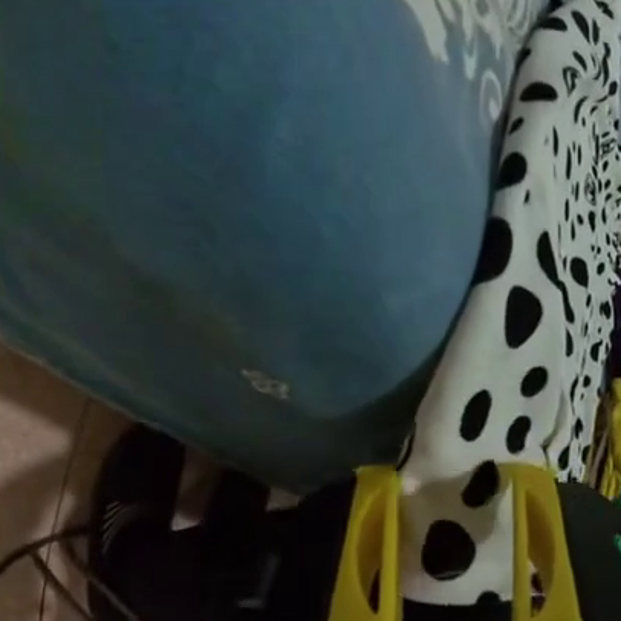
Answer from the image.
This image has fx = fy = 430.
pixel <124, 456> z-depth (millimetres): 585
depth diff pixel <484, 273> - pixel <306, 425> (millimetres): -59
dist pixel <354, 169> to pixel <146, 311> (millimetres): 91
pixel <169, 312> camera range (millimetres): 156
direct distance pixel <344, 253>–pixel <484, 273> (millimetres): 56
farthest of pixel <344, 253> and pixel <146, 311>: pixel <146, 311>
